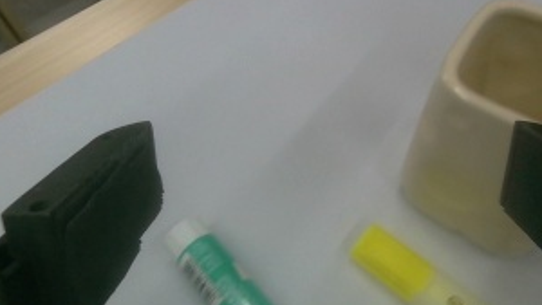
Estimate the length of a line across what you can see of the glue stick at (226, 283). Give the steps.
True span ≈ 2.3 cm
Edges: (206, 301), (241, 270)
Span in pixels = √((241 - 206)² + (301 - 270)²) = 47 px
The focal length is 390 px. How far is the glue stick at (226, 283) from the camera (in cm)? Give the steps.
Depth = focal length · true span / span in pixels = 390 · 2.3 / 47 = 19.1 cm
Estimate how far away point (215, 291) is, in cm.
19.5
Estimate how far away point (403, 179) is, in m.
0.238
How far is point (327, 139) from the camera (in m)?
0.277
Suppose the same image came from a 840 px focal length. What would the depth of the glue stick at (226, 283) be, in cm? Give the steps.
Depth = focal length · true span / span in pixels = 840 · 2.3 / 47 = 41.1 cm
